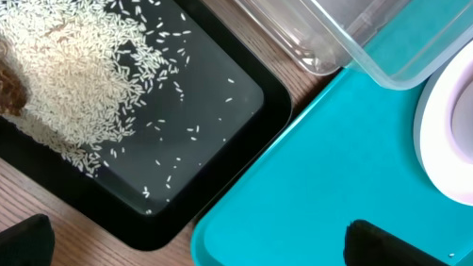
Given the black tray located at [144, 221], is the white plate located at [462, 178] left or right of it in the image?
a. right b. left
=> a. right
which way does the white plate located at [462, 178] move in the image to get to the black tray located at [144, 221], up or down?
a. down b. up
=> a. down
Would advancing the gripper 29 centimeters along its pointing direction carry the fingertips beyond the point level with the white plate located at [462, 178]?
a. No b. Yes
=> b. Yes
